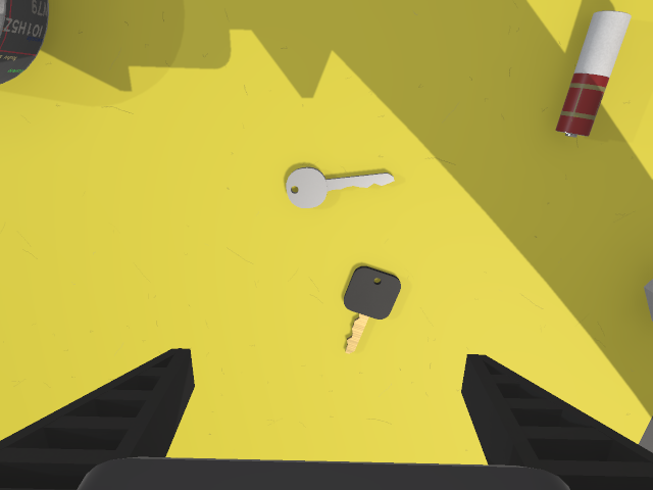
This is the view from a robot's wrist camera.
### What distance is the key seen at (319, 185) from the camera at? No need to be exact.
22 centimetres

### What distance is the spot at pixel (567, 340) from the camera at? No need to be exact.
24 centimetres

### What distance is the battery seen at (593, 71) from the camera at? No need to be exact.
19 centimetres

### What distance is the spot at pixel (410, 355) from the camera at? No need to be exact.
25 centimetres

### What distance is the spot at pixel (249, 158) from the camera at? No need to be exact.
22 centimetres

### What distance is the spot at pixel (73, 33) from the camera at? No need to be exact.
20 centimetres

